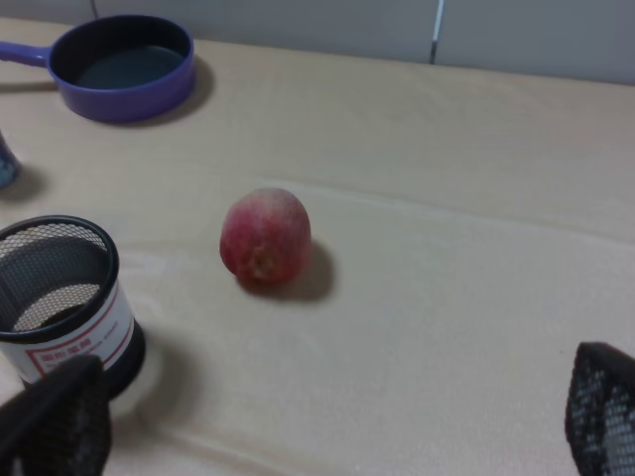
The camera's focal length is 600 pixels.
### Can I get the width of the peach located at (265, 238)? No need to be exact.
That'd be about 6 cm.

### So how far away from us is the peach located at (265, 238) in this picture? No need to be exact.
About 43 cm.

